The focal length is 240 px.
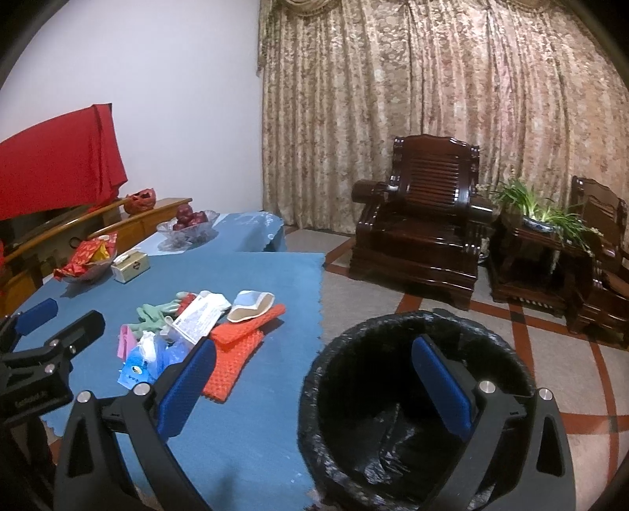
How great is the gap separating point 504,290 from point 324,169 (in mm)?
1930

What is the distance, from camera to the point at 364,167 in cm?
210.2

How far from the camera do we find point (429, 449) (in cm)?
34.5

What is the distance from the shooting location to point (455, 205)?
1525 mm

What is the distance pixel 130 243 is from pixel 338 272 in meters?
1.430

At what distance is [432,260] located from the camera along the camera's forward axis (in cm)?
124.4

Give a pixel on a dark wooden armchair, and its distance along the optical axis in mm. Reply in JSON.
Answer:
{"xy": [420, 228], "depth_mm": 1444}

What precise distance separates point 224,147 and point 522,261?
9.158 feet

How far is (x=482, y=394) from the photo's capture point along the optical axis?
0.061 metres

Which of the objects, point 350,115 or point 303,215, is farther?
point 303,215

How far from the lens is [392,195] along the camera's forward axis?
174.6 cm

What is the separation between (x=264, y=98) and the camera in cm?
228.9

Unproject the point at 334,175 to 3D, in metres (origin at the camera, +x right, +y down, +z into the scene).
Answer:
(0.199, -0.914, 2.270)

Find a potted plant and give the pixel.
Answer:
(543, 212)

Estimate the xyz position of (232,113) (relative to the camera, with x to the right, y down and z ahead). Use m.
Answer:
(-0.856, -1.603, 2.046)

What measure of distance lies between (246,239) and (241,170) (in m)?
1.846

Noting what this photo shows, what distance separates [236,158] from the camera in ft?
7.520

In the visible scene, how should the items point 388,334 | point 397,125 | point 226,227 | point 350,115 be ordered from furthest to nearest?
point 350,115 > point 397,125 > point 226,227 > point 388,334

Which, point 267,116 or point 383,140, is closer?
point 383,140

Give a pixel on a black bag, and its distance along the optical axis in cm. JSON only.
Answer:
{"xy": [412, 392], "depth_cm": 41.3}
